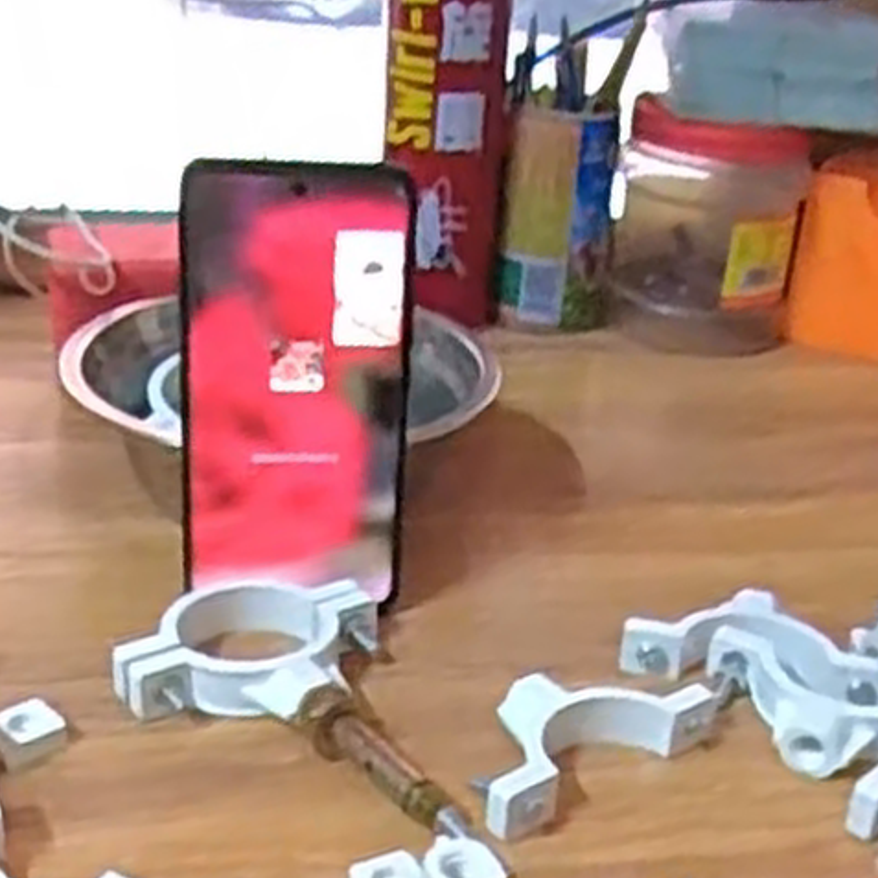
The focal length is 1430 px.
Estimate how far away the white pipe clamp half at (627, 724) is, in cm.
44.2
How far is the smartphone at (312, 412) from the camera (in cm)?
47.7
